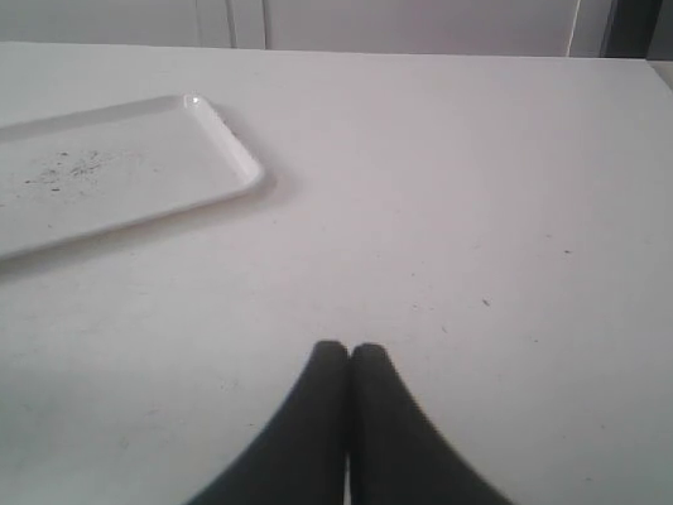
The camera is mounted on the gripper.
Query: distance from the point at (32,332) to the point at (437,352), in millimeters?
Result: 227mm
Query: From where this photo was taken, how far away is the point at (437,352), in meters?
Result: 0.340m
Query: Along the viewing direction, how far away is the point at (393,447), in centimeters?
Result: 8.2cm
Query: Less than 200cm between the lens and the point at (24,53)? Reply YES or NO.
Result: YES
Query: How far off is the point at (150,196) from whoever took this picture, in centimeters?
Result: 46.6cm
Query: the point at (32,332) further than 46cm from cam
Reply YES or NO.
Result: NO
